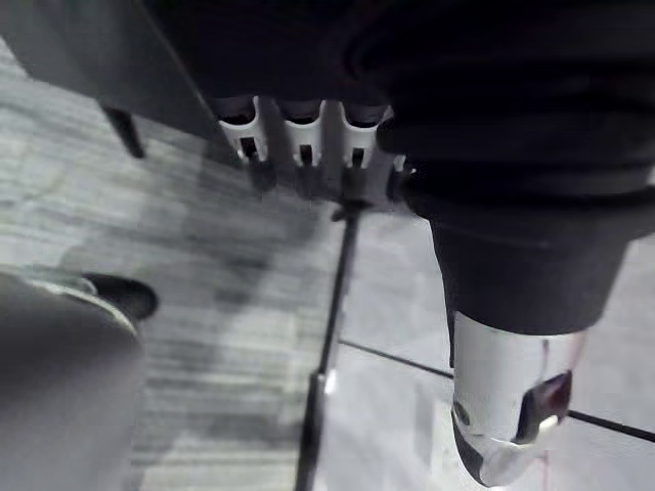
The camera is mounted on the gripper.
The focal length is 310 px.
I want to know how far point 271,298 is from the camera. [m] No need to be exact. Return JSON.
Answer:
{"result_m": 0.62}
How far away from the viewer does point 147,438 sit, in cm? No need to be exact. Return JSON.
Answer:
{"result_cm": 52}
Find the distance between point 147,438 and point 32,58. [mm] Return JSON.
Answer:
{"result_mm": 540}
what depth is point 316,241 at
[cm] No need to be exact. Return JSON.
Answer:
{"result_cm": 67}
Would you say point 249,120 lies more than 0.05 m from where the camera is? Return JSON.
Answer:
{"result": true}
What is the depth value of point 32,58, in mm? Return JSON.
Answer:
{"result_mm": 264}
